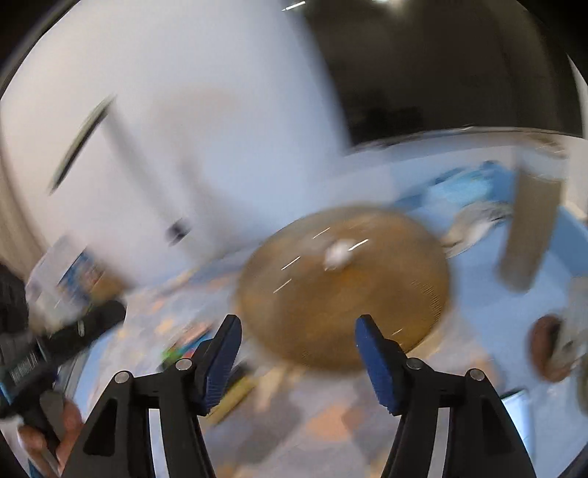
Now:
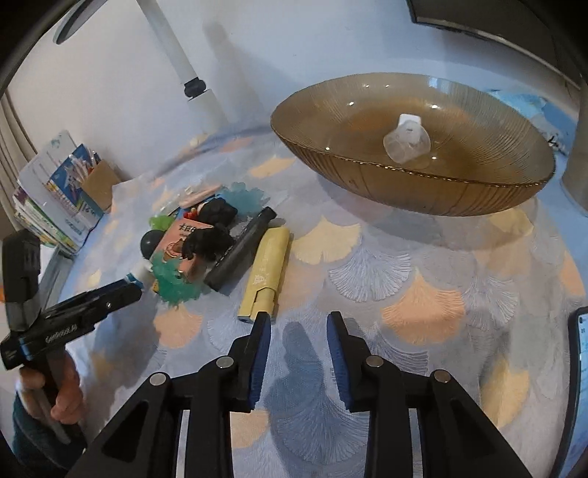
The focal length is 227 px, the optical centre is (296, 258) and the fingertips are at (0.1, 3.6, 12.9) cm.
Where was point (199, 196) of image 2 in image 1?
[194, 336]
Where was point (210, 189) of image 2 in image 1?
[202, 330]
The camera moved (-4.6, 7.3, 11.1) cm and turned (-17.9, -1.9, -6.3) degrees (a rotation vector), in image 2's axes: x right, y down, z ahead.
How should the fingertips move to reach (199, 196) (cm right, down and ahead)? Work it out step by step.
Same point in image 1: (194, 336)
Lens distortion: too large to triangulate
Estimated depth ≈ 23.9 cm
Right of the camera ≈ -11.2 cm
Down from the camera ≈ -7.3 cm
Offset = (right, down, depth) - fingertips = (-11.2, -7.3, 23.9) - (0.1, 3.6, 12.9) = (-11.3, -10.9, 11.0) cm
If I closed now, would that point be between the fingertips? no
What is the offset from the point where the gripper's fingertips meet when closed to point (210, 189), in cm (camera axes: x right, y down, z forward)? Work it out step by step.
Same point in image 1: (202, 330)
Lens distortion: too large to triangulate
Estimated depth ≈ 24.7 cm
Right of the camera ≈ -10.2 cm
Down from the camera ≈ -8.2 cm
Offset = (right, down, depth) - fingertips = (-10.2, -8.2, 24.7) - (0.1, 3.6, 12.9) = (-10.3, -11.8, 11.8) cm
If I closed now, would that point be between the fingertips? no
